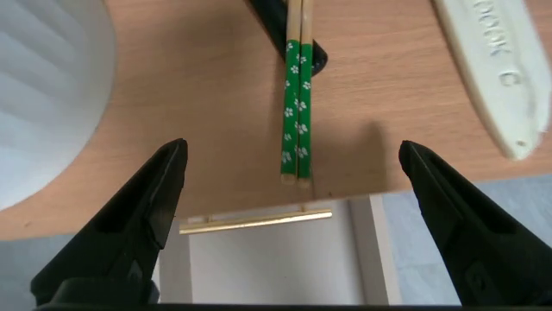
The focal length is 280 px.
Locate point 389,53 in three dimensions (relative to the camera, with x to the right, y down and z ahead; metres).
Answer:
(0.073, -0.064, 0.178)

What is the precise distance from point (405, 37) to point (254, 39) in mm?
97

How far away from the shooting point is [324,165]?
0.544ft

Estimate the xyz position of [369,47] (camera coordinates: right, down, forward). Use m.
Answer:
(0.061, -0.068, 0.180)

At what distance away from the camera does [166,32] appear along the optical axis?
7.37 inches

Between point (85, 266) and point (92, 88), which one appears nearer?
point (85, 266)

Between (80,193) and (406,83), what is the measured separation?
0.681 feet

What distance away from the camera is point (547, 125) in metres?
0.165

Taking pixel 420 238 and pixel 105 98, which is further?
pixel 420 238

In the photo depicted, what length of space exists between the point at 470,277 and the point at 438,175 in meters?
0.033

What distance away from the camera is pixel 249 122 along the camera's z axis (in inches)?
6.77

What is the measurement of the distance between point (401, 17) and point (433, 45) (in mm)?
28

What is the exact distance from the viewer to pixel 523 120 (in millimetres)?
162

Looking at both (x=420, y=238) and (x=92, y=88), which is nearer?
(x=92, y=88)

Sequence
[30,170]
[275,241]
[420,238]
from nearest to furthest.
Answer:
[30,170]
[275,241]
[420,238]

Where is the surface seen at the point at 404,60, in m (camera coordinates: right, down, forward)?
(0.082, -0.059, 0.176)

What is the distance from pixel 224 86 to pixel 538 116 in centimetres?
18.7

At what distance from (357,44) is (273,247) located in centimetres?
43.6

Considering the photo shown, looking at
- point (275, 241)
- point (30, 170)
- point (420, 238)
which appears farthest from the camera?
point (420, 238)

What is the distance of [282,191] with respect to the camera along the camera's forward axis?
0.537 feet

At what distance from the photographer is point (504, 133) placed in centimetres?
16.1

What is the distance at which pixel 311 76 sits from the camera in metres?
0.174

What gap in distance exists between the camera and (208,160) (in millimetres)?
168
